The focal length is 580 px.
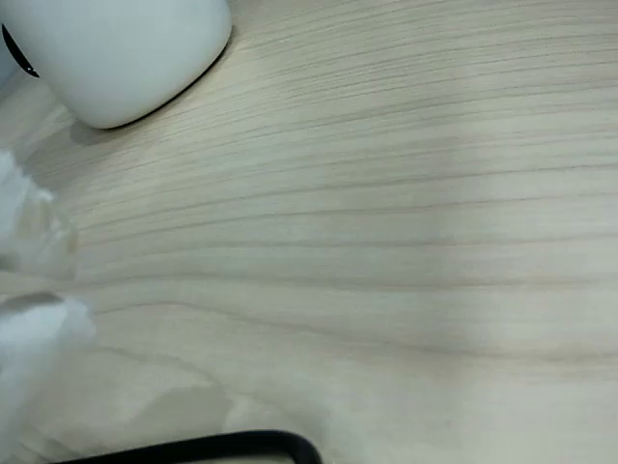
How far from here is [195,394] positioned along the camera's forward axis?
122 mm

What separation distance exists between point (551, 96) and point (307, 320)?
8.0cm

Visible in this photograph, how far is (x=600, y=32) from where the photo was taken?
134 mm

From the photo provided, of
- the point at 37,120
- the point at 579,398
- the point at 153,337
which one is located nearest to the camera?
the point at 579,398

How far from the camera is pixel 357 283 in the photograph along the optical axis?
12.3 centimetres

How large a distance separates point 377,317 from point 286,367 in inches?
0.84

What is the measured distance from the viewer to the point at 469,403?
0.094 metres

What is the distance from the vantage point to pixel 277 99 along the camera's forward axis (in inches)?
7.57

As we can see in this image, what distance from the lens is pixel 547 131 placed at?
4.90 inches

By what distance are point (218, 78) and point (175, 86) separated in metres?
0.020

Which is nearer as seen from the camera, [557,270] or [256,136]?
[557,270]

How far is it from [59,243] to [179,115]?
0.237ft

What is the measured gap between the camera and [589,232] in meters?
0.103

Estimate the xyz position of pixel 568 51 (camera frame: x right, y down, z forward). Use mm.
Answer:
(63, -52, 136)

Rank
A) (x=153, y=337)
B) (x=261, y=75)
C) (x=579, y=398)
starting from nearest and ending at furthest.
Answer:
1. (x=579, y=398)
2. (x=153, y=337)
3. (x=261, y=75)

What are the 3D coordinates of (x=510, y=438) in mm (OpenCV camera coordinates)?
(29, 32, 86)

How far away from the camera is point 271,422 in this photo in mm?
109

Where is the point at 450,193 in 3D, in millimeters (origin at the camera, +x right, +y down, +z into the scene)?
(26, -11, 127)

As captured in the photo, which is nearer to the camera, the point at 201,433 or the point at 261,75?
the point at 201,433

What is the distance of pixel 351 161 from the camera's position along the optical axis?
0.495 feet

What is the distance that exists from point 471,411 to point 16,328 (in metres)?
0.165

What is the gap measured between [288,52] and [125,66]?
0.068 meters
